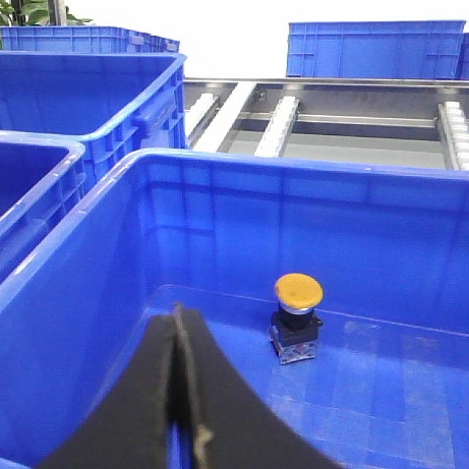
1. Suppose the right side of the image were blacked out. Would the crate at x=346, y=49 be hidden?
yes
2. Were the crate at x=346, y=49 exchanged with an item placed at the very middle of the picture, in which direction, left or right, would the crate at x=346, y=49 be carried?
left
